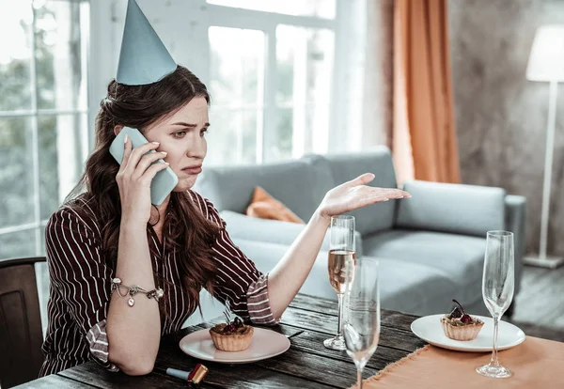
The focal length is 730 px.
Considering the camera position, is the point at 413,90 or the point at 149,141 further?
the point at 413,90

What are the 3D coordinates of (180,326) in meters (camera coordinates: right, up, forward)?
(-0.24, -0.31, 1.71)

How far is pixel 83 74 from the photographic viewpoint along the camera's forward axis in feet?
9.96

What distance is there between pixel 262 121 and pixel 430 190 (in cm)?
106

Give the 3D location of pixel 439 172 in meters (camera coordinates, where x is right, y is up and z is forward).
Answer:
(1.07, 0.15, 4.98)

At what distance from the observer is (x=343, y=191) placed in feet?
5.55

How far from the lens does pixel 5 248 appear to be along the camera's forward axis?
9.14 ft

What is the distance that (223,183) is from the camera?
3146 mm

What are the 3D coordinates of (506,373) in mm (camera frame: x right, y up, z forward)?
(405, -323, 1319)

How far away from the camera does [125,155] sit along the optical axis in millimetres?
1493

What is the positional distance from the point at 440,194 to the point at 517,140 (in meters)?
1.58

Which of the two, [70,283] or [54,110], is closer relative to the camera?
[70,283]

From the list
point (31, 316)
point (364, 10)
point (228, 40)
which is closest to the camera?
point (31, 316)

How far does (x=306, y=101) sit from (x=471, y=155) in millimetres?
1802

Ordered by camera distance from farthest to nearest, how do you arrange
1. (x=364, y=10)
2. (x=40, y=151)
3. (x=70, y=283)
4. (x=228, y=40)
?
(x=364, y=10) > (x=228, y=40) > (x=40, y=151) > (x=70, y=283)

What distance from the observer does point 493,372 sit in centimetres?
132

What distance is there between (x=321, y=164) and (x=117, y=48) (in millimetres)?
1238

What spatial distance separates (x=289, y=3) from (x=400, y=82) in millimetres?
933

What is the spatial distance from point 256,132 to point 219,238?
2.41 metres

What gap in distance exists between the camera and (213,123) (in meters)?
3.80

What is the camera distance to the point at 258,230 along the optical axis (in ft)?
9.57

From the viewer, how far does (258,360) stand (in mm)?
1361

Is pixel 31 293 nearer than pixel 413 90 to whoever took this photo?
Yes
